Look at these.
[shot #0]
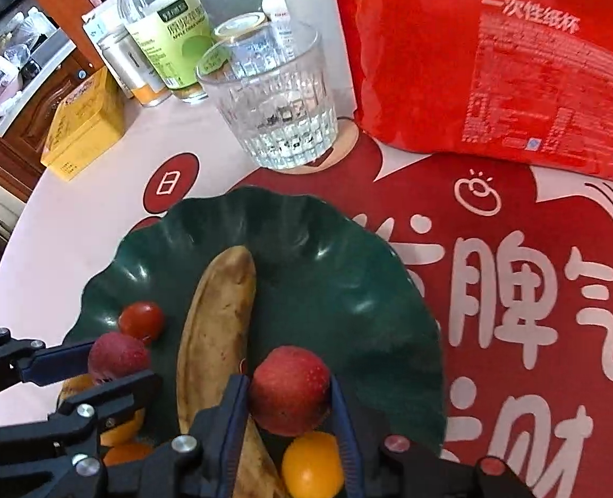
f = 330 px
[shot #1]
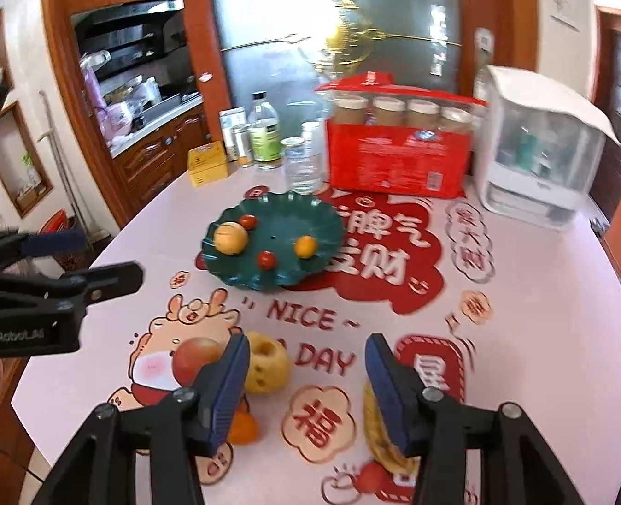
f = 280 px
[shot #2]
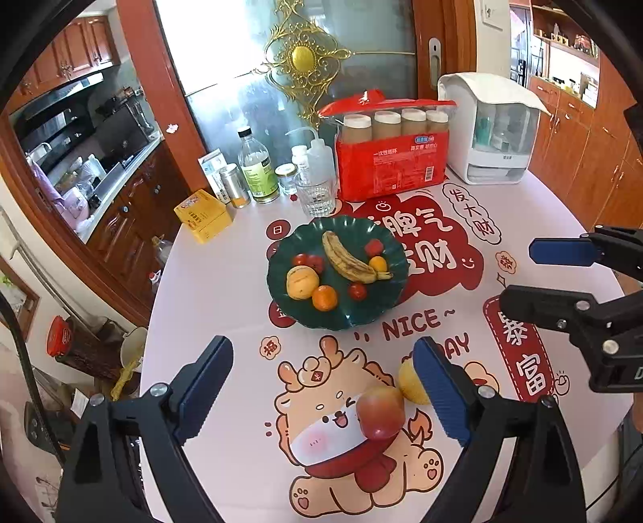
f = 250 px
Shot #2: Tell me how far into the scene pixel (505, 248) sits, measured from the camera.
405mm

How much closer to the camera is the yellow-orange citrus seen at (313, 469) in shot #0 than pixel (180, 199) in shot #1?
524mm

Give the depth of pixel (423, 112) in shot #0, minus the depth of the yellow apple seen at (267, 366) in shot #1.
-87mm

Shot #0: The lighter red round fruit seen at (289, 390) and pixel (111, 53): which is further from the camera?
Pixel (111, 53)

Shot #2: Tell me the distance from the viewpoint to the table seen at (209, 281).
470mm

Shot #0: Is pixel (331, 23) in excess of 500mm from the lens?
No

